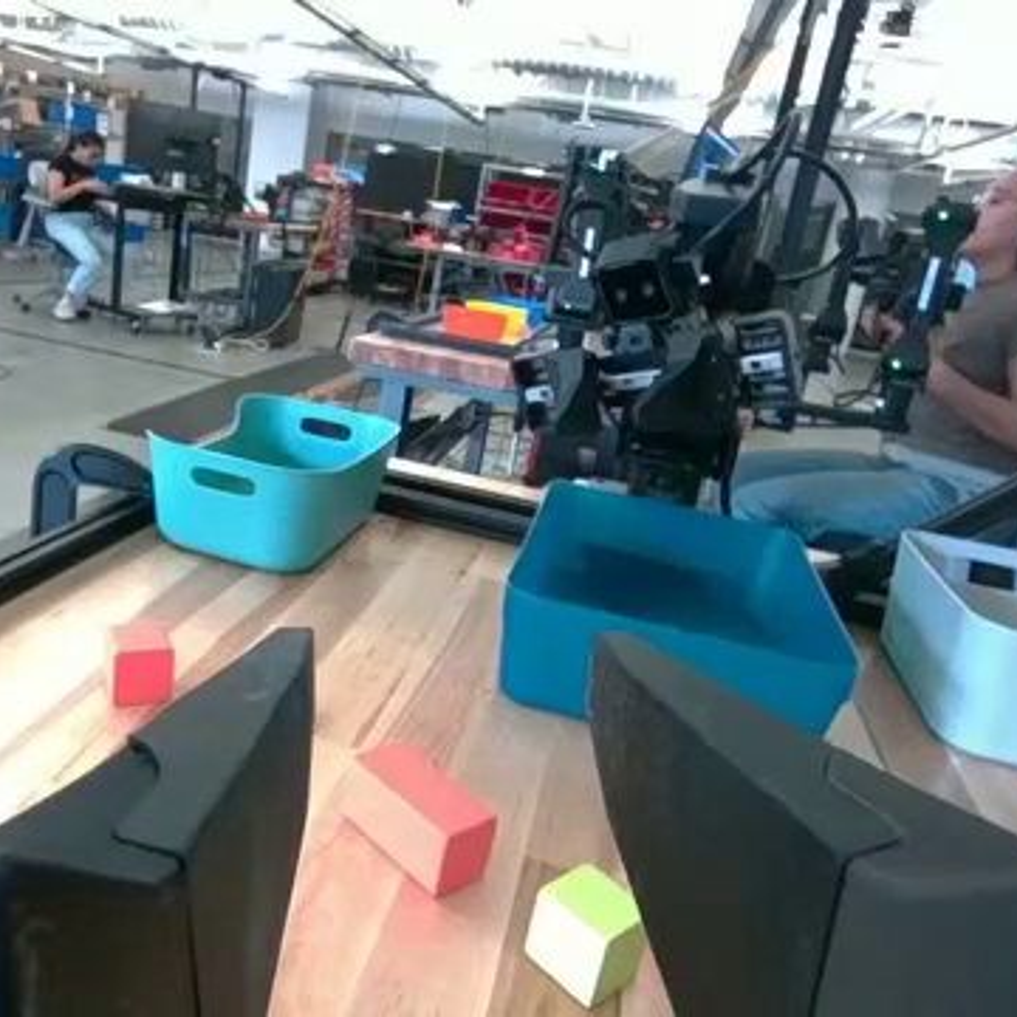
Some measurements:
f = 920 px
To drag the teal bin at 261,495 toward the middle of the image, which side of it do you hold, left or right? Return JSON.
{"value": "right"}
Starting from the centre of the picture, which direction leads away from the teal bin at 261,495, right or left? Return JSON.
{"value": "right"}
